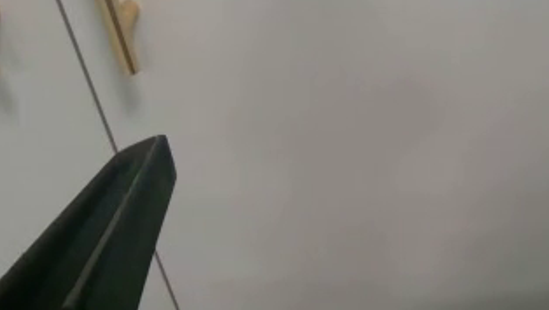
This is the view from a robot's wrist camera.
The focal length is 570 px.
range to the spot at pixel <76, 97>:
0.385 meters
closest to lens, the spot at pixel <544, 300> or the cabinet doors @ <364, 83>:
The cabinet doors @ <364, 83>
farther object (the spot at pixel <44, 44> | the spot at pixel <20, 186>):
The spot at pixel <20, 186>
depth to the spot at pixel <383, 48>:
0.339 meters
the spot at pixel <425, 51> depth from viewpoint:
0.337 meters
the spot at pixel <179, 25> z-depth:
0.342 meters
